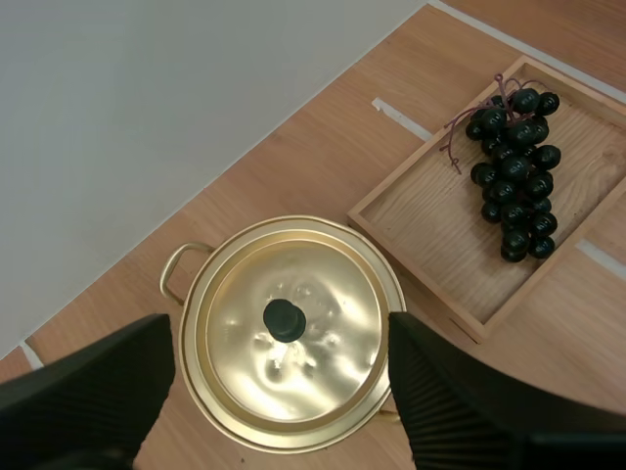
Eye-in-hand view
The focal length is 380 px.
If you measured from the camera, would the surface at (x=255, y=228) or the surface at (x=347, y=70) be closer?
The surface at (x=255, y=228)
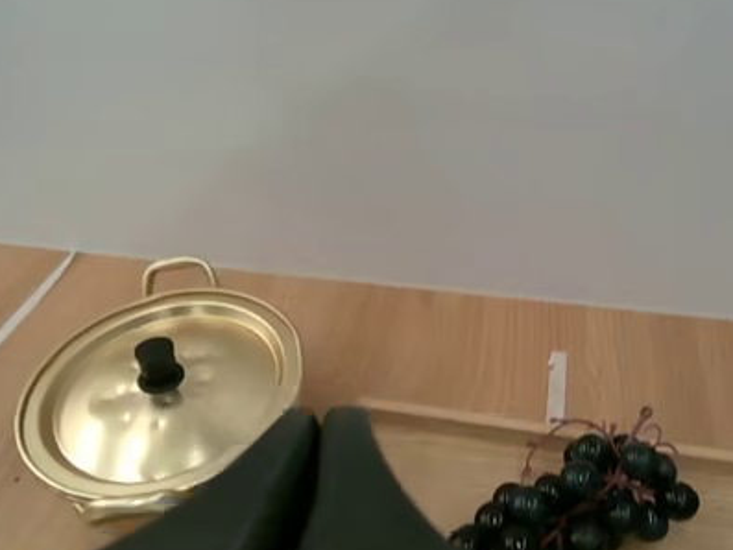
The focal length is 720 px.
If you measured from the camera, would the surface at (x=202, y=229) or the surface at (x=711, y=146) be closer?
The surface at (x=711, y=146)
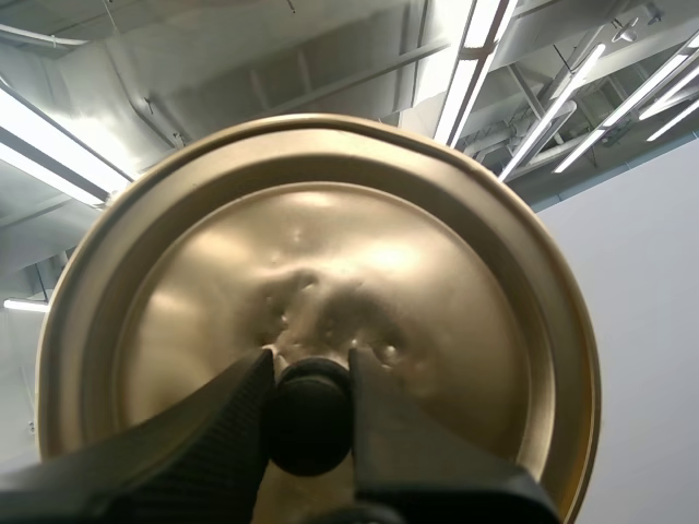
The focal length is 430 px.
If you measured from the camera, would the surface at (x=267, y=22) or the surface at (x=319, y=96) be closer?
The surface at (x=267, y=22)
